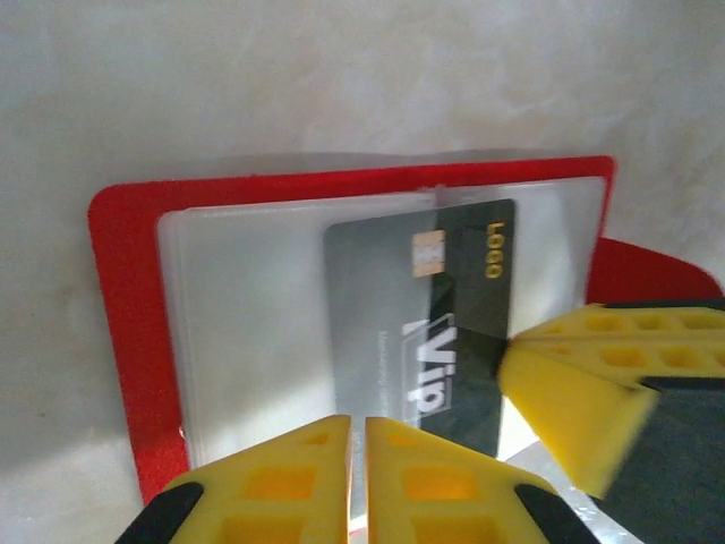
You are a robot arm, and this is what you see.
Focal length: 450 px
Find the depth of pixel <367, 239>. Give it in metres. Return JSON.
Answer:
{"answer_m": 0.103}
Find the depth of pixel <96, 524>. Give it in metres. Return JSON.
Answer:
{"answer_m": 0.097}
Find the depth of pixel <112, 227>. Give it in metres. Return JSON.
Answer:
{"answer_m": 0.081}
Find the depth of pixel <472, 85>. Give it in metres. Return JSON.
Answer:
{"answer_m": 0.117}
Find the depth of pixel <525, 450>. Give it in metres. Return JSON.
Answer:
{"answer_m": 0.176}
